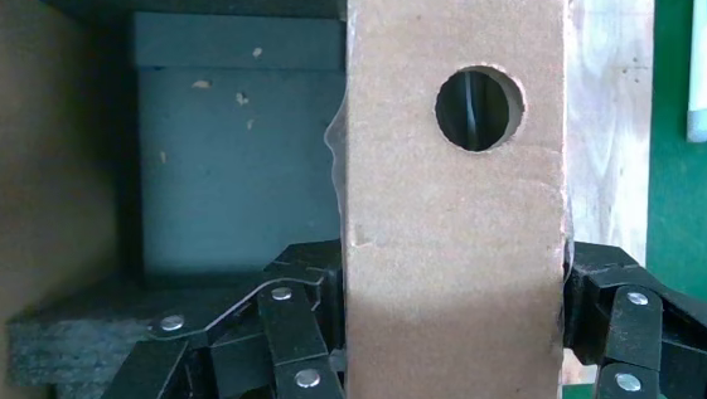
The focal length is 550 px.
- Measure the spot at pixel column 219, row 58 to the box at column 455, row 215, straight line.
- 339 mm
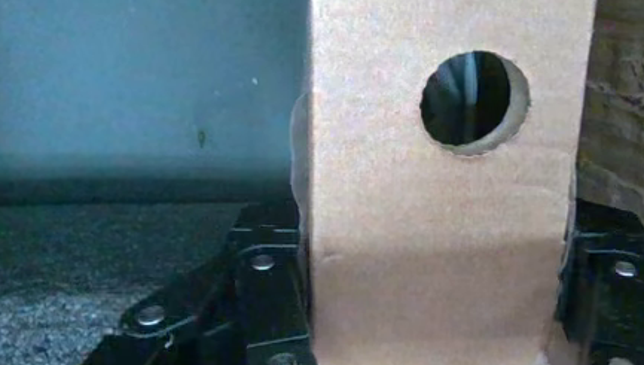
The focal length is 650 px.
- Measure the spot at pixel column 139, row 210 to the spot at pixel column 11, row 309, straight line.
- 88 mm
